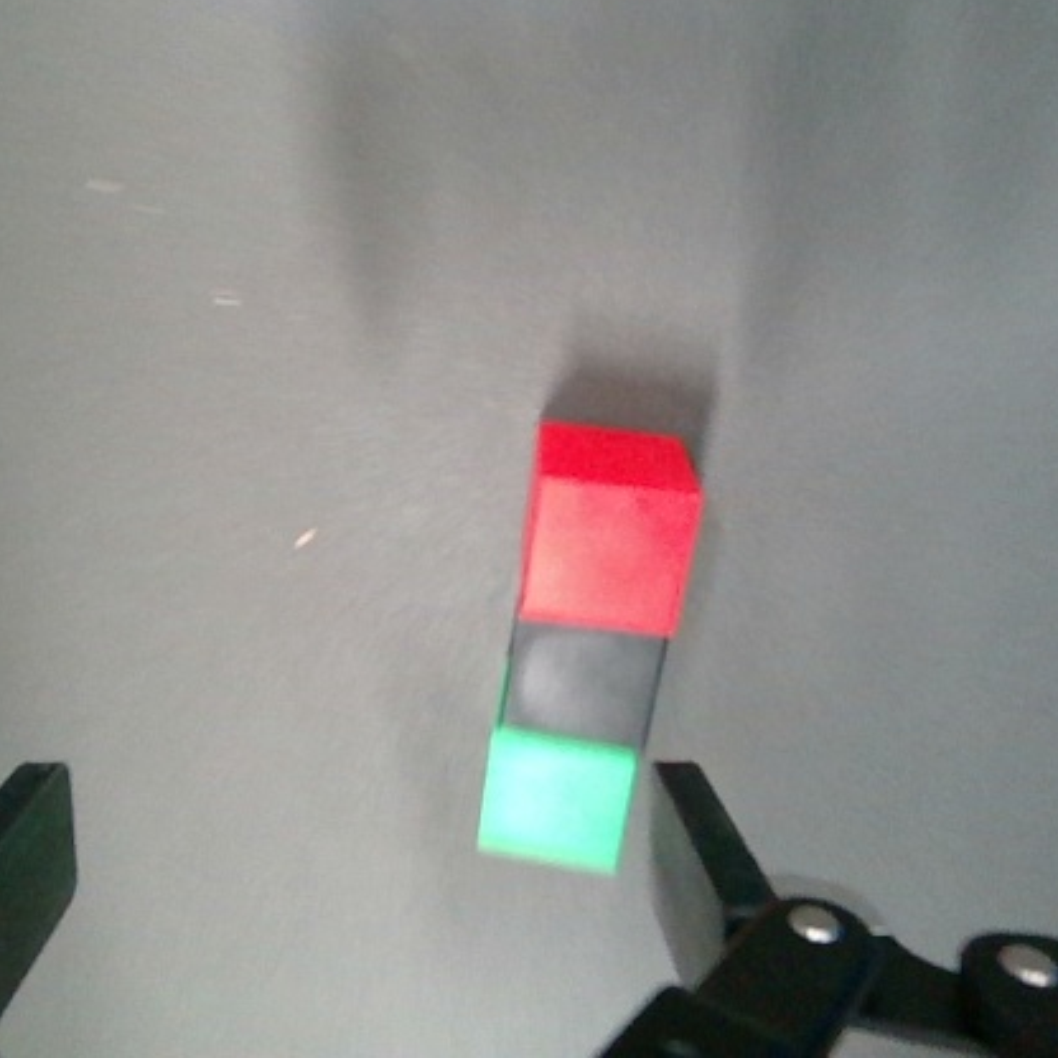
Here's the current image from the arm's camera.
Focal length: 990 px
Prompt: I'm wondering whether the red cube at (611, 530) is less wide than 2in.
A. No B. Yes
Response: B

